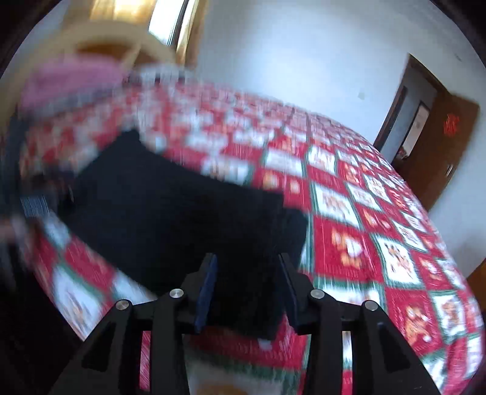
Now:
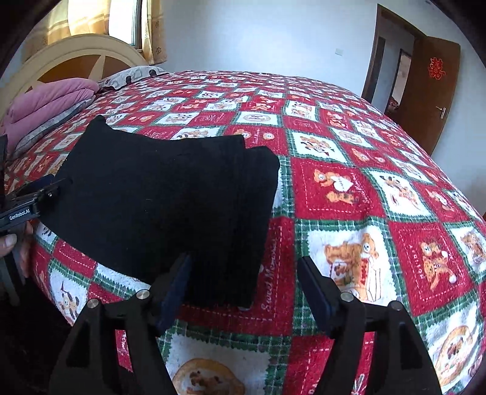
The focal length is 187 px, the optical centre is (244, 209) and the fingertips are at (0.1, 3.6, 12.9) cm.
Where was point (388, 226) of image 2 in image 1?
[385, 292]
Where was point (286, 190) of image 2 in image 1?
[309, 248]
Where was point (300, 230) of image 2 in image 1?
[317, 286]
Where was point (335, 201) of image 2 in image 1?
[347, 265]
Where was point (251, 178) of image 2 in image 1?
[284, 232]
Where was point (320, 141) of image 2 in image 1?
[338, 200]
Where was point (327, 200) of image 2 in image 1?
[340, 263]
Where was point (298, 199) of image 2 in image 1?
[318, 258]
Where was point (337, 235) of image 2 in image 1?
[345, 293]
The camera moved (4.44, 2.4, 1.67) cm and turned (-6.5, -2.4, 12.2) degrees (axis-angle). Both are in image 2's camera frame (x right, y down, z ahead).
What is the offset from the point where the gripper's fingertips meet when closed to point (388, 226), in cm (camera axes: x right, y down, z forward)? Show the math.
Match in image 1: (385, 292)
Lens distortion: too large to triangulate
Depth ≈ 13.7 cm
Right of the camera ≈ 13.5 cm
Down from the camera ≈ 1.6 cm
From the fingertips = (right, down, depth) − fingertips = (13.5, 1.6, 13.7) − (0.1, 3.6, 12.9) = (13.4, -2.0, 0.8) cm
Between the fingers? no
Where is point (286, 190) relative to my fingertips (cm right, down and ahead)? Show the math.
Match in image 1: (309, 248)
Lens distortion: too large to triangulate
Depth ≈ 17.8 cm
Right of the camera = (x − centre x) × depth ÷ focal length = (286 − 244) × 17.8 ÷ 187 = 4.0 cm
Down from the camera = (y − centre y) × depth ÷ focal length = (190 − 209) × 17.8 ÷ 187 = -1.8 cm
From the fingertips = (right, down, depth) − fingertips = (4.0, -1.8, 17.8) − (0.1, 3.6, 12.9) = (3.9, -5.4, 4.9) cm
Between the fingers? no
